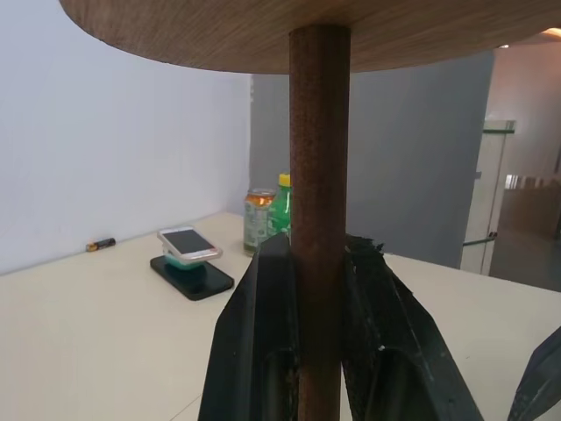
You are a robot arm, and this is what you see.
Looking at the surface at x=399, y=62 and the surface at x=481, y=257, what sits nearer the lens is the surface at x=399, y=62.
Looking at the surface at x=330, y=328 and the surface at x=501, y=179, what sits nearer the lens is the surface at x=330, y=328.
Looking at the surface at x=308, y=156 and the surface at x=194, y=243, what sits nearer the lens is the surface at x=308, y=156.
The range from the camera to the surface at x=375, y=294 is 66 mm.
